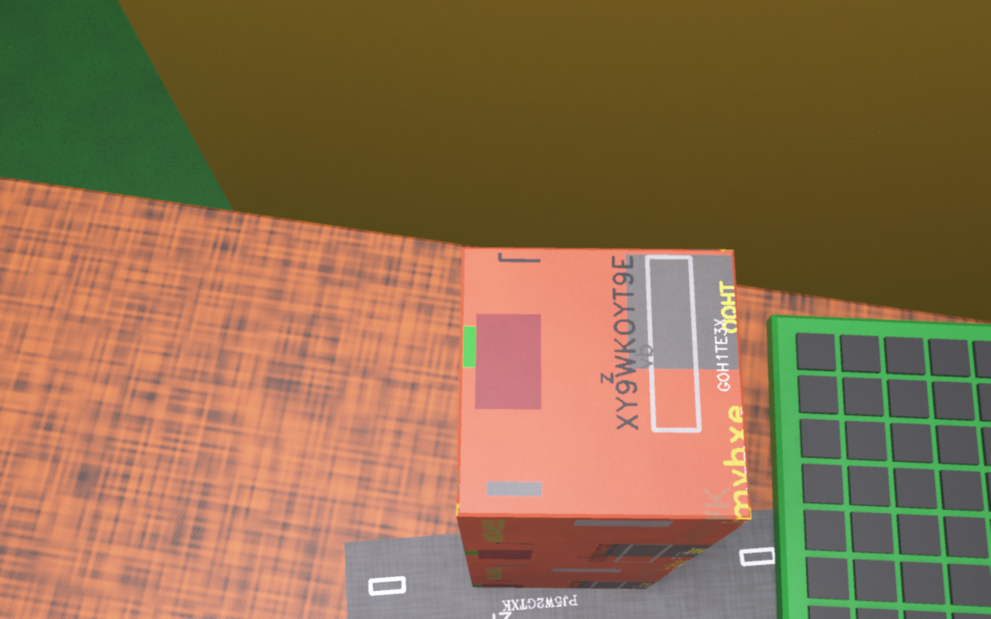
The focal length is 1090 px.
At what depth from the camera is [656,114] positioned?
76.0cm

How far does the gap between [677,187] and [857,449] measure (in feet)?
1.426

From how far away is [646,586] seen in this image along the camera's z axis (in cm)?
43.8

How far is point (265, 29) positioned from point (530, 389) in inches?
20.98

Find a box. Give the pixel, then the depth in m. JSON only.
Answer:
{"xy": [598, 414], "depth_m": 0.272}

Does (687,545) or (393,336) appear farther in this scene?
(393,336)

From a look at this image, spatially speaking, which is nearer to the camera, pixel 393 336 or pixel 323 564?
pixel 323 564

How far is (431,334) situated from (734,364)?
0.757 ft

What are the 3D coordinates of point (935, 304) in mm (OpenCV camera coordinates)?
(402, -5, 999)

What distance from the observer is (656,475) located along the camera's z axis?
0.267 metres

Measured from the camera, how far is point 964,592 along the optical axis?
1.429 ft

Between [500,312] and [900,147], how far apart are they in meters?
0.557

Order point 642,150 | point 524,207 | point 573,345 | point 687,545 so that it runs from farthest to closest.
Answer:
point 524,207, point 642,150, point 687,545, point 573,345

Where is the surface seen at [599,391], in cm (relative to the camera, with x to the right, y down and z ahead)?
(2.6, 2.1, 27.4)

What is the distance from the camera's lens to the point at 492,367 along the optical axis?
276mm

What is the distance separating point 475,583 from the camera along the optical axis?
43.3 cm

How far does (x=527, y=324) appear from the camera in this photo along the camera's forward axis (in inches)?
11.03

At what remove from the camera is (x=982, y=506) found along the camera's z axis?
1.465 ft
